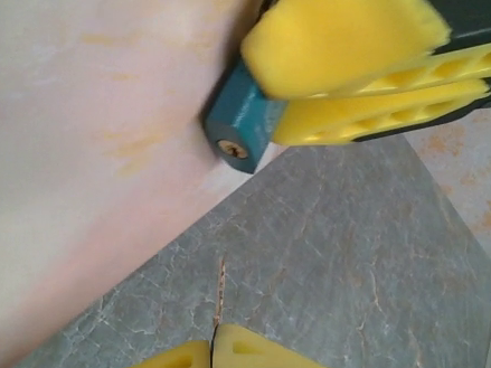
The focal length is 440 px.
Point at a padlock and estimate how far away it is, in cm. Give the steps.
Position in the image: (241, 128)
Opposite edges: (221, 156), (258, 85)
Apparent span = √((258 - 221)² + (156 - 85)²) = 80 px
True span ≈ 1.9 cm
Distance from the camera = focal length · true span / apparent span = 440 · 1.9 / 80 = 10.4 cm
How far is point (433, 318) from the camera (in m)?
0.445
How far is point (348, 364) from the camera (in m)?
0.329
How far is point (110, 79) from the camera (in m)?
0.069
